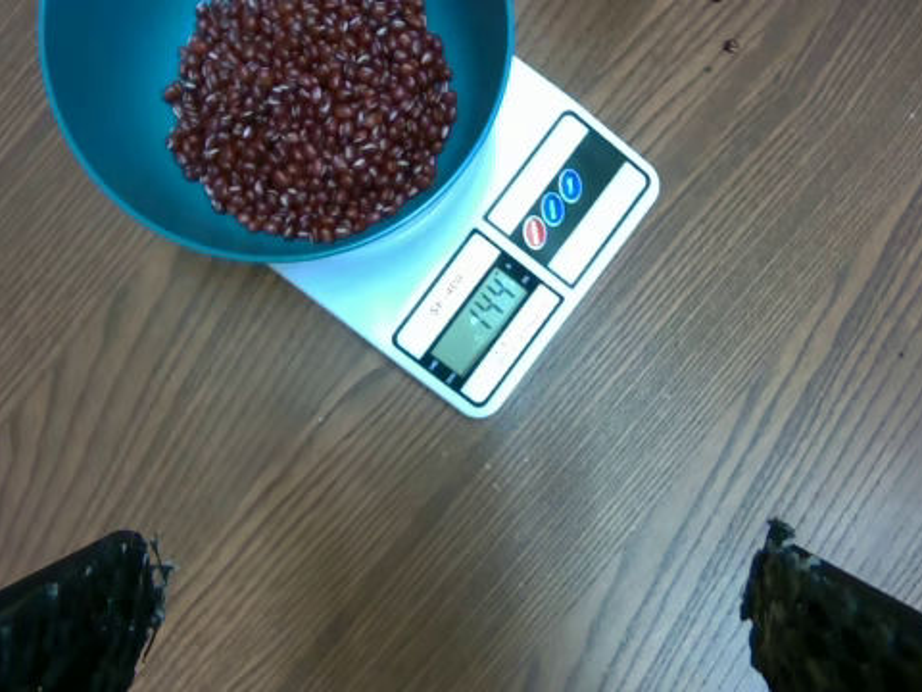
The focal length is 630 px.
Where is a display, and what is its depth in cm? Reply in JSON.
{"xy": [477, 327], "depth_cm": 30.0}
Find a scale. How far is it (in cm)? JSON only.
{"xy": [460, 295], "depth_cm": 29.9}
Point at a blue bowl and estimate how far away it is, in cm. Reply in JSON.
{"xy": [108, 39], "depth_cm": 24.5}
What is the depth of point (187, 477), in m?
0.313
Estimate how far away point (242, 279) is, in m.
0.317
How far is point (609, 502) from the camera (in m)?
0.315
